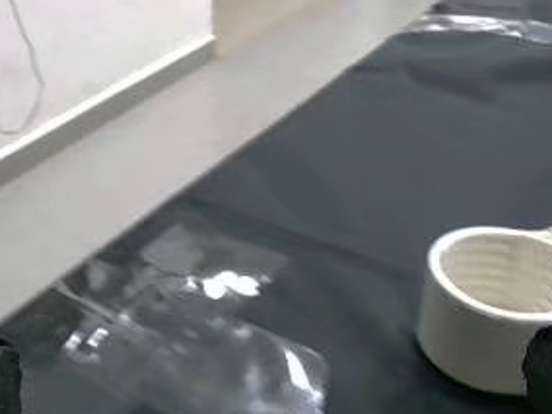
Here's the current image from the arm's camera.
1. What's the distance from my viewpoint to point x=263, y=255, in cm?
That's 32.8 cm.
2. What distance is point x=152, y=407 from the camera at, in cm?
24.8 cm or so.
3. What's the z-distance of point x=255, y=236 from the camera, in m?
That's 0.340 m.
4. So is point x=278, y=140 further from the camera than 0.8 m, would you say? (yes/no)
No.
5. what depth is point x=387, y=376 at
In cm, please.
It's 27.1 cm away.
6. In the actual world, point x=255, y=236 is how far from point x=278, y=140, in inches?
The distance is about 3.6 in.
